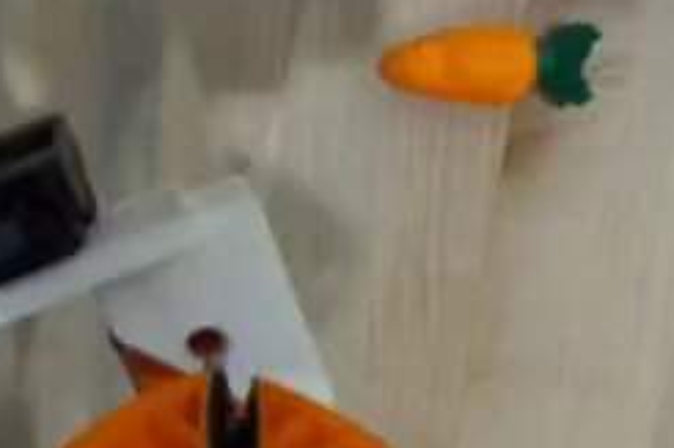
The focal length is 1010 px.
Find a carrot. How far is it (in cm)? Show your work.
Position in the image: (477, 64)
Endpoints: (381, 64), (584, 64)
Size in the image = 584 - 381 = 203 px
Actual size ≈ 7.3 cm
Depth = focal length × actual size / size in the image = 1010 × 7.3 / 203 = 36.3 cm
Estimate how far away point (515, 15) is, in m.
0.381
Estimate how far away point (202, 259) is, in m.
0.210
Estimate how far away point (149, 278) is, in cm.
21.0
